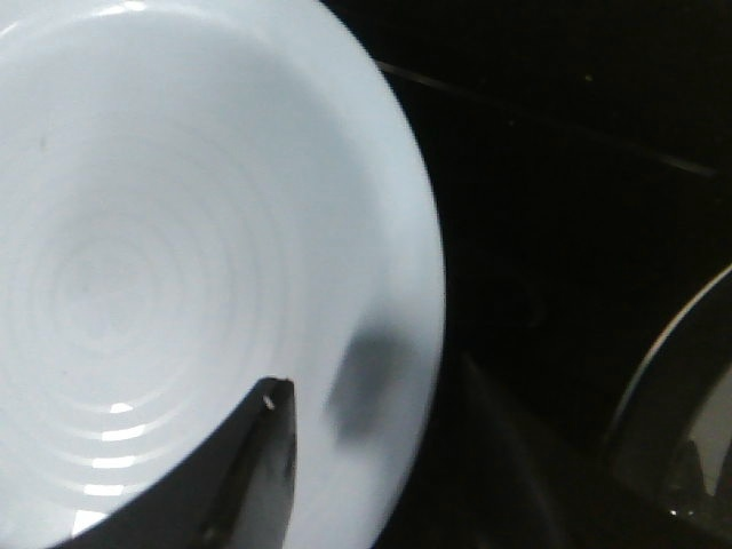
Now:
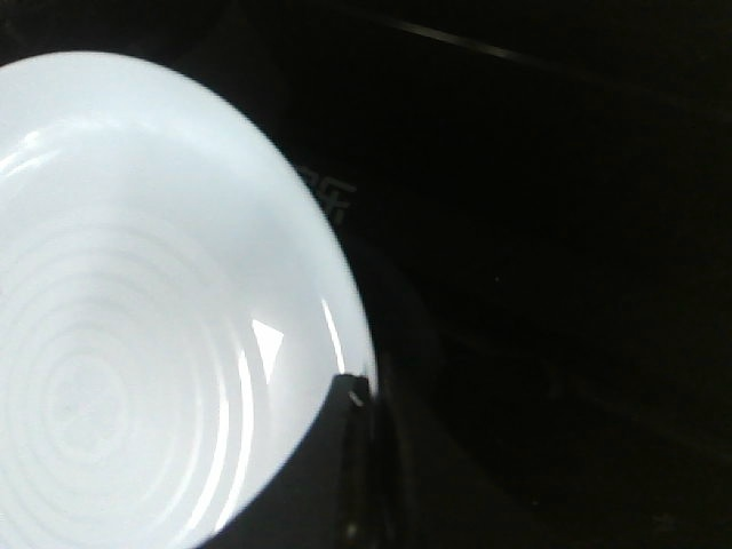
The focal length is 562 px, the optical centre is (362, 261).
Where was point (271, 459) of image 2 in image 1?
out of view
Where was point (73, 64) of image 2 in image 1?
out of view
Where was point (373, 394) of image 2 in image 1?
on the gripper
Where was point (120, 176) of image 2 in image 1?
out of view
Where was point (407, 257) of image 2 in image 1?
out of view
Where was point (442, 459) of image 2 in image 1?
on the gripper
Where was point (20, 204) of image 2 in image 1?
out of view
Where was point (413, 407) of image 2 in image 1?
on the gripper
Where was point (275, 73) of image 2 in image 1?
out of view
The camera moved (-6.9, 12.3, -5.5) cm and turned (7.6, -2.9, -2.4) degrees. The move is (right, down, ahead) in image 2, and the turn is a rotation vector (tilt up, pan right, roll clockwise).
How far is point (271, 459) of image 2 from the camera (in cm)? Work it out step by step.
In image 1: out of view, so can't triangulate
Depth ≈ 13.0 cm
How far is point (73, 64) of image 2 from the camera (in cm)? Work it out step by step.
In image 1: out of view, so can't triangulate
Depth ≈ 13.1 cm
